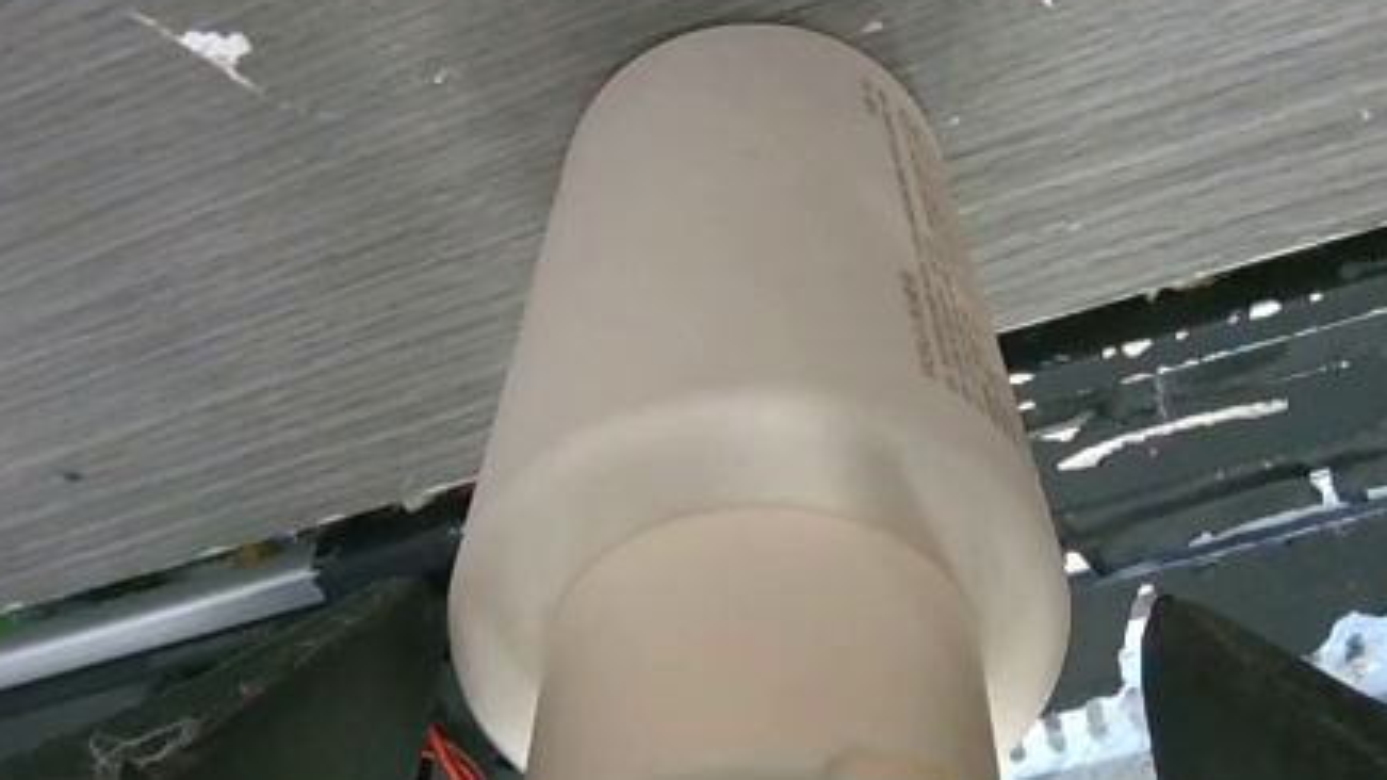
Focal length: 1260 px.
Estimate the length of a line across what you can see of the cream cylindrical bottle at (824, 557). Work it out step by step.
Actual size ≈ 6.4 cm
Edges: (478, 494), (1069, 603)
Size in pixels = √((1069 - 478)² + (603 - 494)²) = 601 px
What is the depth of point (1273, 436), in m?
0.273
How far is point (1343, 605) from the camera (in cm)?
30.2
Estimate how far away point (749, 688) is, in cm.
10.5
